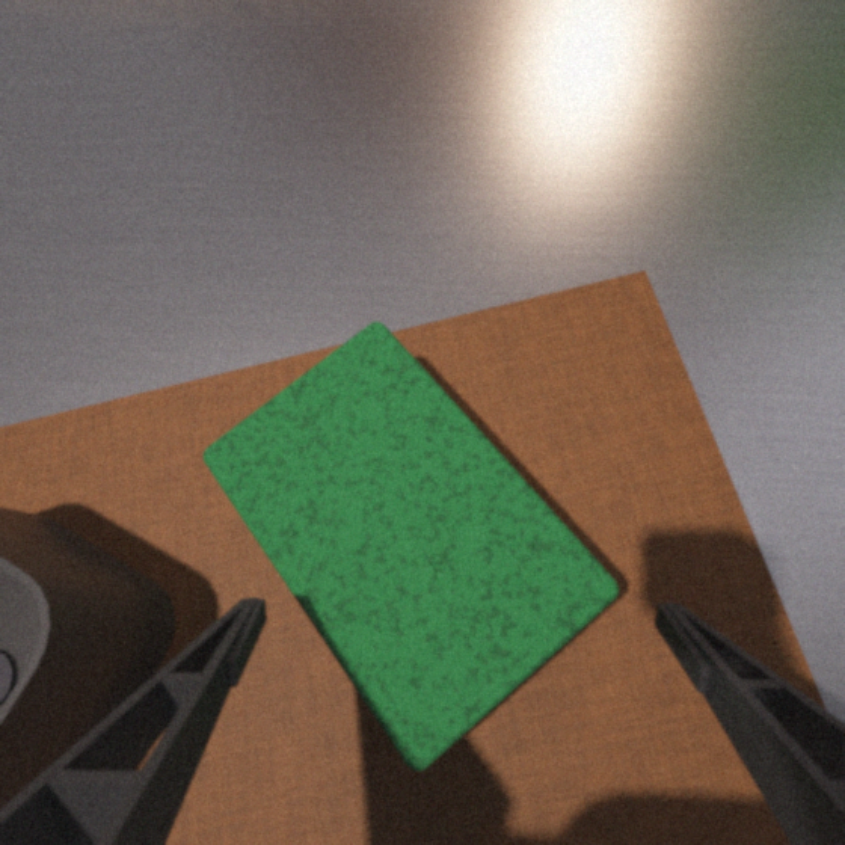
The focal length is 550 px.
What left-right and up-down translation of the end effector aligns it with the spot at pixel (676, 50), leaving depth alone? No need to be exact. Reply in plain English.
The horizontal and vertical correction to target the spot at pixel (676, 50) is 10 centimetres to the right and 17 centimetres up.
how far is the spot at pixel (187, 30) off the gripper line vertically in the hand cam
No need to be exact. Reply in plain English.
According to the wrist camera, the spot at pixel (187, 30) sits relative to the claw's center line at 20 centimetres up.
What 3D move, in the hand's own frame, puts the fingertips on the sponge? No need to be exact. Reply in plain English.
To land the fingertips on the sponge, translate the gripper 1 centimetre to the left, 1 centimetre up and 2 centimetres forward.
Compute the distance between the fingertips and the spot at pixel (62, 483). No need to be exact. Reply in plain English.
The Euclidean distance from the gripper fingertips to the spot at pixel (62, 483) is 16 centimetres.
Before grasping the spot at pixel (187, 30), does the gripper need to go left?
Yes
